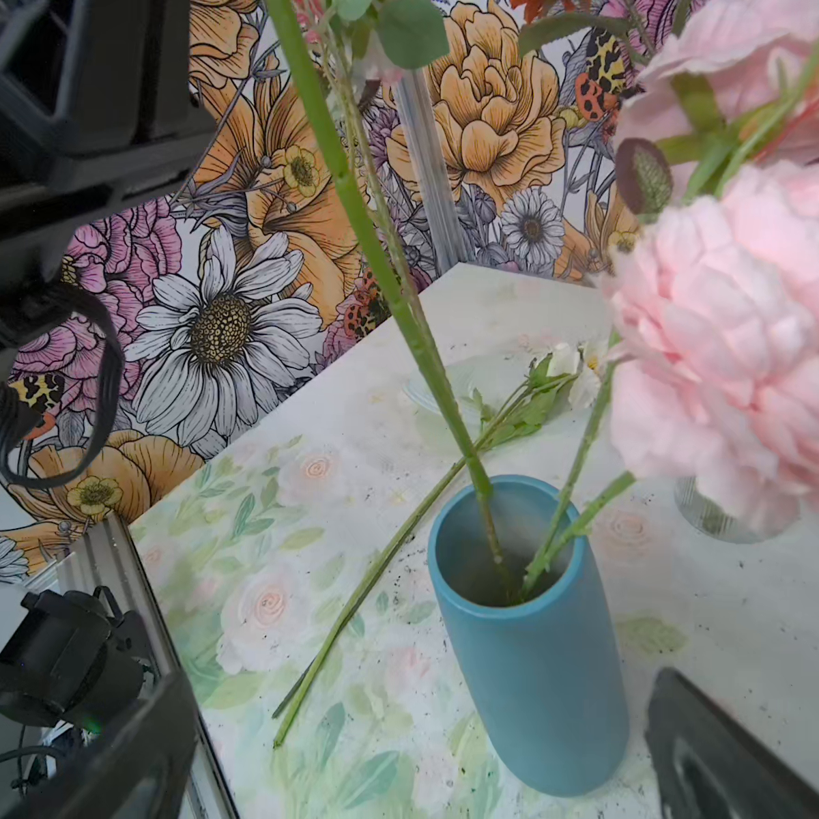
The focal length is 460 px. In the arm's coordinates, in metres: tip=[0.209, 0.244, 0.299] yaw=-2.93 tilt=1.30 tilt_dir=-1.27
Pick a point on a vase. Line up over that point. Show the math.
Vase: at (536, 659)
Spot straight below the gripper: below the picture
Gap right in the picture ≈ 0.020 m
Gap up in the picture ≈ 0.047 m
Picture right, in the arm's axes = (cos(yaw), sin(yaw)) = (cos(-2.93), sin(-2.93)) = (-0.978, -0.210)
Picture up, in the arm's axes = (-sin(yaw), cos(yaw)) = (0.210, -0.978)
Move = gap right × picture right + gap up × picture up = 0.020 × (-0.978, -0.210) + 0.047 × (0.210, -0.978) = (-0.010, -0.050) m
New position = tip + move = (0.209, 0.244) + (-0.010, -0.050) = (0.199, 0.194) m
Distance to move = √((-0.010)² + (-0.050)²) = 0.051 m
Already lined up (within 0.02 m)? 0.051 ≥ 0.02, so no
